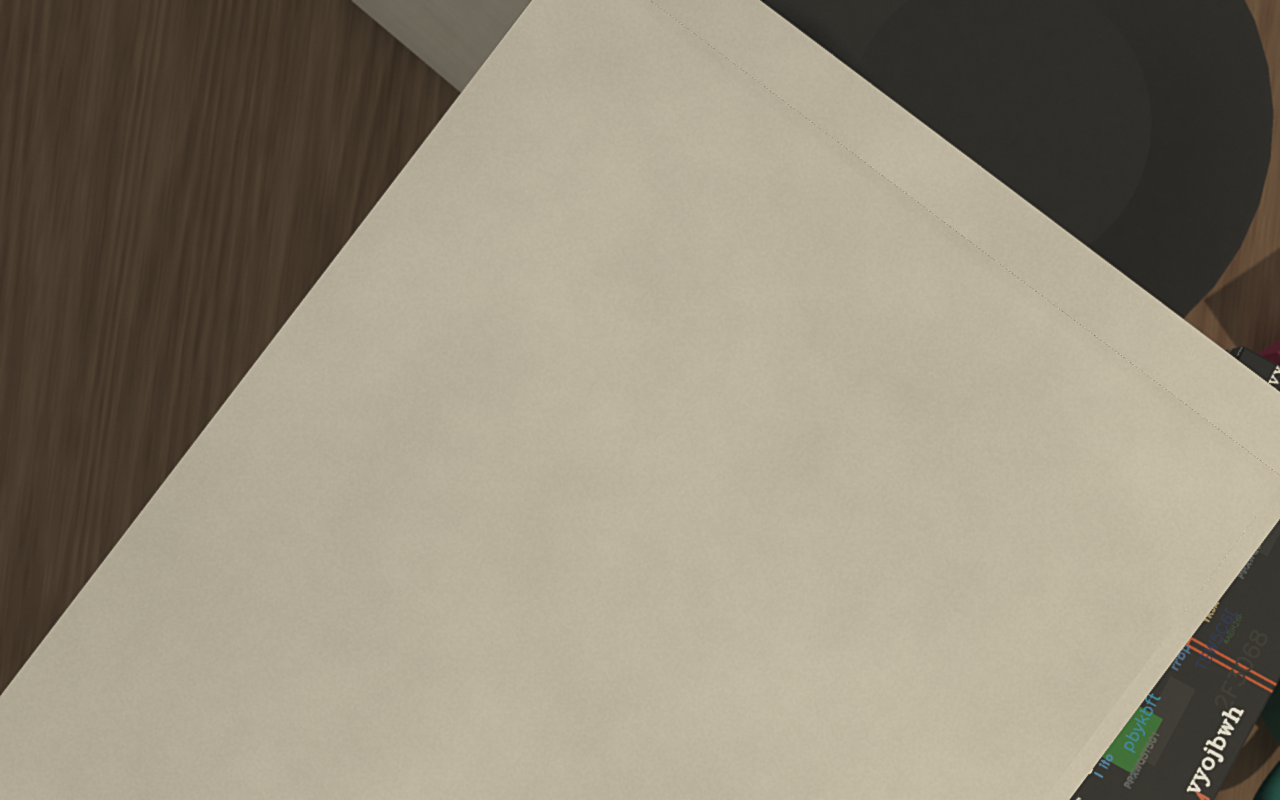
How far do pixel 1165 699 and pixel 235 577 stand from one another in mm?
410

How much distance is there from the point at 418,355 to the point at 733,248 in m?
0.066

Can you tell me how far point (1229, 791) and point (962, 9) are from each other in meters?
0.349

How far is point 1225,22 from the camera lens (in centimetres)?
116.2

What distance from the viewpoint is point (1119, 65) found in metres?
1.175

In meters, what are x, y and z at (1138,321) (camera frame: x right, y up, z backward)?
(0.099, 0.016, -0.548)

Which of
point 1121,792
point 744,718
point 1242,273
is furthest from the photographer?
point 1242,273

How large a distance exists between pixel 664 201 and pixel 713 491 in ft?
0.191

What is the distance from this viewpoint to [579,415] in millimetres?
548

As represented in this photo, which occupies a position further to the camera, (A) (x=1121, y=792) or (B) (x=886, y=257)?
(A) (x=1121, y=792)

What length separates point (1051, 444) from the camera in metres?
0.548

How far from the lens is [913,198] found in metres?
0.549

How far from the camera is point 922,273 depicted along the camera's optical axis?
54.9 centimetres

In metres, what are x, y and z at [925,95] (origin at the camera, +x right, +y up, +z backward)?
(0.121, 0.129, -1.174)

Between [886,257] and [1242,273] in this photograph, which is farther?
[1242,273]

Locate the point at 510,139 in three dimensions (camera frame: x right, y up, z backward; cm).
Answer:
(-2.6, 5.2, -55.0)

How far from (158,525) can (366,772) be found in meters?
0.064

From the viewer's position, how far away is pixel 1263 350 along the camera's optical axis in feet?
3.850

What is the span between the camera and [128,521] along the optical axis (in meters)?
1.172

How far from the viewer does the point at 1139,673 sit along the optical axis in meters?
0.546

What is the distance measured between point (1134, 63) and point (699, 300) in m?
0.668

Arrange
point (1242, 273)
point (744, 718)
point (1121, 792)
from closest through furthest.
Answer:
point (744, 718) → point (1121, 792) → point (1242, 273)

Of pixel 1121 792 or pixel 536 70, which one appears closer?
pixel 536 70
